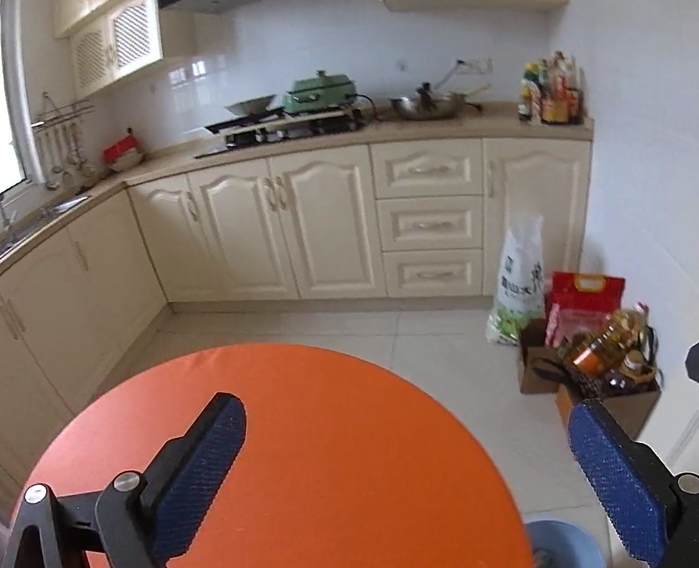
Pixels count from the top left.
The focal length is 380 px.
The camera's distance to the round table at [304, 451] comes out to 25.9 cm.
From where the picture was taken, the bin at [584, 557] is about 50.9 cm away.
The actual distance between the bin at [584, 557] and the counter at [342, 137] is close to 138.8 cm.
